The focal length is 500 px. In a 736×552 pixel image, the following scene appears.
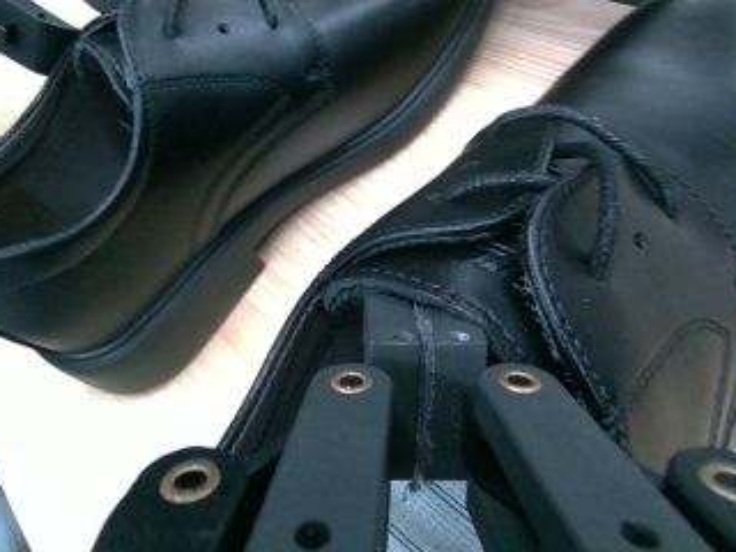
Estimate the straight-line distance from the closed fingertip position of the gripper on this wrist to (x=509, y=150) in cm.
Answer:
4.6

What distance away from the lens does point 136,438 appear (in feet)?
0.706

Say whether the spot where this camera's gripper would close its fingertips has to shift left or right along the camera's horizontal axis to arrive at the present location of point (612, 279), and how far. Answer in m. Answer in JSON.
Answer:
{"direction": "right", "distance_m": 0.037}

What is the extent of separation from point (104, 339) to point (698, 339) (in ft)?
0.629

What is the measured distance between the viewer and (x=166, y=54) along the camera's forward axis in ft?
0.505

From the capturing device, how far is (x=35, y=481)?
8.74 inches

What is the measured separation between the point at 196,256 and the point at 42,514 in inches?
5.25

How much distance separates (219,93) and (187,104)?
12mm

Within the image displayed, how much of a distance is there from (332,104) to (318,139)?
1.5 centimetres

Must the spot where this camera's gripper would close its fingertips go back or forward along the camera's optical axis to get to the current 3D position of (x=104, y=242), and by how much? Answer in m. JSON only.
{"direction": "forward", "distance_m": 0.049}

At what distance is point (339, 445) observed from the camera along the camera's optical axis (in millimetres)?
60

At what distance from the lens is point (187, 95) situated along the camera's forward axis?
157 millimetres

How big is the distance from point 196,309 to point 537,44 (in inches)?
7.89

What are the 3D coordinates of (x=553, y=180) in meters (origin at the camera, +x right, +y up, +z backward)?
(0.037, 0.019, -0.099)

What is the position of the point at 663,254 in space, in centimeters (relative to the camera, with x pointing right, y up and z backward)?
(5.8, 0.4, -9.9)

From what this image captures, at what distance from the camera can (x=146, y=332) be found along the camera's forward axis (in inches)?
7.73

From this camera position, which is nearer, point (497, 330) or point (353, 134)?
point (497, 330)

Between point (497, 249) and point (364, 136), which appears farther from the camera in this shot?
point (364, 136)

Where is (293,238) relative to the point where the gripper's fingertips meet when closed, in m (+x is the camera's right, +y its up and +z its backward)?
(-0.043, 0.024, -0.123)

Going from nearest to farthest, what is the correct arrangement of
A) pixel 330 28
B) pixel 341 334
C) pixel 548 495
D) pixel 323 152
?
1. pixel 548 495
2. pixel 341 334
3. pixel 330 28
4. pixel 323 152

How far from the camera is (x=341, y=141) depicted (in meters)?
0.214

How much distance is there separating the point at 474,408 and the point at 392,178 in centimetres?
17.2

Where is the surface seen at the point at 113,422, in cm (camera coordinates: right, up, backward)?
(-11.4, -6.5, -22.2)

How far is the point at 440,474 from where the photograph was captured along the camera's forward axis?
0.084 meters

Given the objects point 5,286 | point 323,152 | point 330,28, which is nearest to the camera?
point 5,286

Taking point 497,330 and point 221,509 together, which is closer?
point 221,509

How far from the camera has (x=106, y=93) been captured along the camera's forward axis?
183 mm
